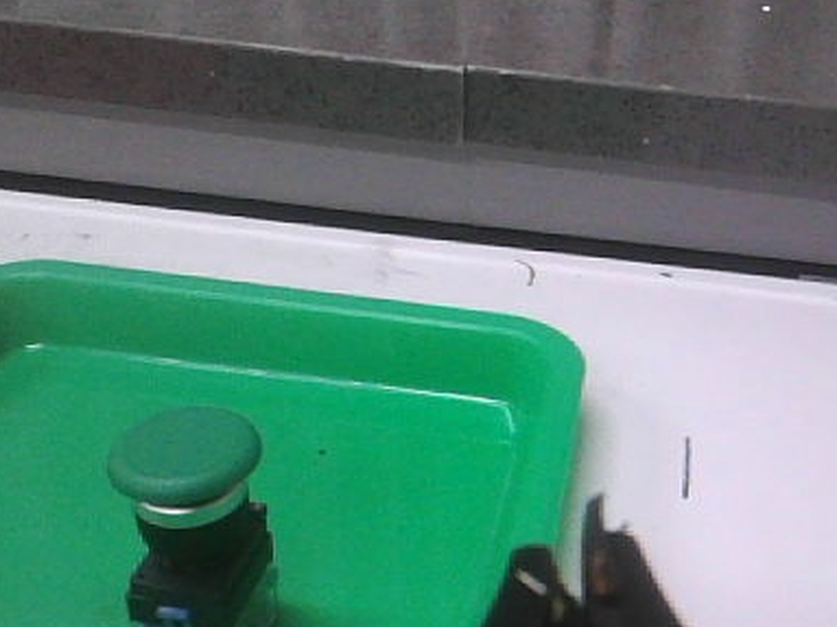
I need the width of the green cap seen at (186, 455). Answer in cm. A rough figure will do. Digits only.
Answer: 4
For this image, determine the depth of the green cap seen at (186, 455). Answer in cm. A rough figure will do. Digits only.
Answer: 28
